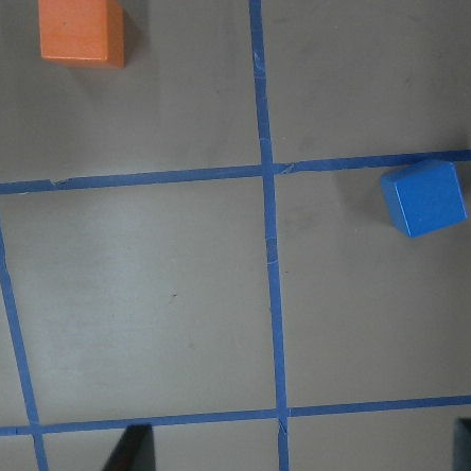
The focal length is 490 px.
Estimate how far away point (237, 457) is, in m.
0.50
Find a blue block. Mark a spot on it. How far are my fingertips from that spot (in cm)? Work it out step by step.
Where the fingertips would meet: pixel (301, 435), depth: about 16.0 cm
Blue block: pixel (423, 195), depth: about 38.8 cm
Ahead = object depth - fingertip depth = 38.8 - 16.0 = 22.8 cm
Right of the fingertips: about 11.2 cm
Down from the fingertips: about -10.4 cm
Total distance = sqrt(ahead^2 + right^2 + down^2) = sqrt(22.8^2 + 11.2^2 + (-10.4)^2) = 27.4 cm
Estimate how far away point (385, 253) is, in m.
0.45
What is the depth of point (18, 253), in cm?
44.4
